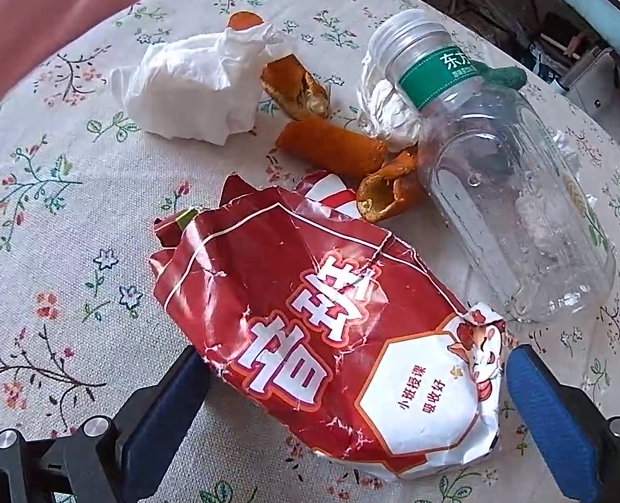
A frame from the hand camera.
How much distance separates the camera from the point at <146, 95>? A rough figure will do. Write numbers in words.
one hundred thirty millimetres

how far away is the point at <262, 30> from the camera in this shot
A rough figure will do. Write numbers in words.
one hundred twenty-two millimetres

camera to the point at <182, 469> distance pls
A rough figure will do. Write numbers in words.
one hundred one millimetres

